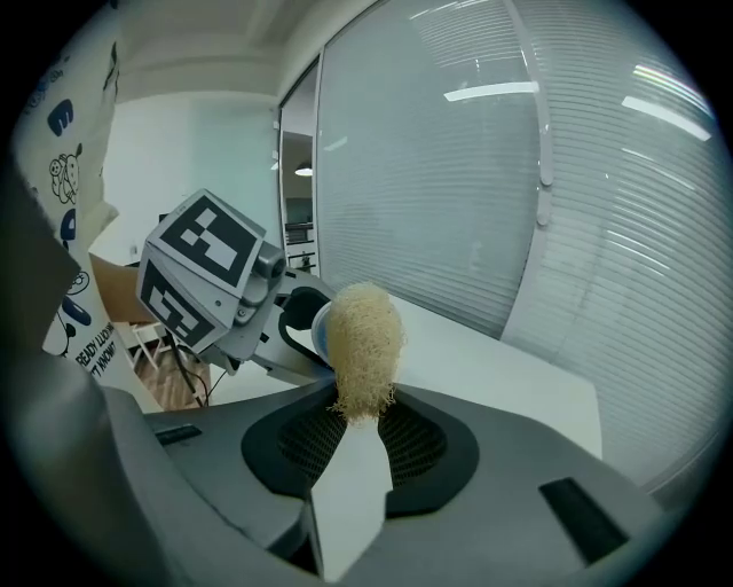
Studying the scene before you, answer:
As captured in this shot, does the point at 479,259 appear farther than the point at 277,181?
No

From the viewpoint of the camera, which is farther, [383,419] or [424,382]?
[424,382]

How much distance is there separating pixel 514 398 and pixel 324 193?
3.594 feet

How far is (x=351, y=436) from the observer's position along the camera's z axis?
0.209 meters

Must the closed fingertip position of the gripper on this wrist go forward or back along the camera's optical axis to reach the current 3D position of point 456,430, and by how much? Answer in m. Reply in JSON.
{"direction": "back", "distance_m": 0.057}

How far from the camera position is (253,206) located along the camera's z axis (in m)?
1.363

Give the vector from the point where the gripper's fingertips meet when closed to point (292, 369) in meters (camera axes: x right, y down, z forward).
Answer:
(-0.048, 0.004, 0.011)

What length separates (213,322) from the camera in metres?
0.072

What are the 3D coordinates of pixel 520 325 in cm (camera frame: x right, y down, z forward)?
(41.4, 8.7, 37.0)

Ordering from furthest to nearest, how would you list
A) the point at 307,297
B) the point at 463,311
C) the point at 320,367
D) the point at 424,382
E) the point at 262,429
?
the point at 463,311, the point at 424,382, the point at 307,297, the point at 320,367, the point at 262,429

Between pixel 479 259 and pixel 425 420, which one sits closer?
pixel 425 420

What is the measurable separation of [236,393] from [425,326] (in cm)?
45.4

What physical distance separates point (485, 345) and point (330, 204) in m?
0.908

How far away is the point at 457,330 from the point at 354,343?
0.425m

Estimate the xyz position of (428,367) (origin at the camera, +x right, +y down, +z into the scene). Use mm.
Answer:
(128, 153, 327)

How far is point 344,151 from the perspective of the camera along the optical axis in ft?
2.210

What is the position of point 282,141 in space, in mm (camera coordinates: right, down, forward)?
(-844, -1520, 1305)

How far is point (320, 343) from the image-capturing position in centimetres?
15.2

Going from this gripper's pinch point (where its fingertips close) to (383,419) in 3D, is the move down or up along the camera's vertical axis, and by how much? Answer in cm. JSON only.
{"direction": "down", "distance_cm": 2.3}

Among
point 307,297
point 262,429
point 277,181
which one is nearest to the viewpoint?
point 262,429

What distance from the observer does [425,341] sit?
402 mm

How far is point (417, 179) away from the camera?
1.599 feet

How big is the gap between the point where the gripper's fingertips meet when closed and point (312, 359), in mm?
46

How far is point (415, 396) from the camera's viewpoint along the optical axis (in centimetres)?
8.1

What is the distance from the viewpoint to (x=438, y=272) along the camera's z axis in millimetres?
537

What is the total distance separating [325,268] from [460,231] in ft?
2.645

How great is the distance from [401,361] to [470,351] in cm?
17.1
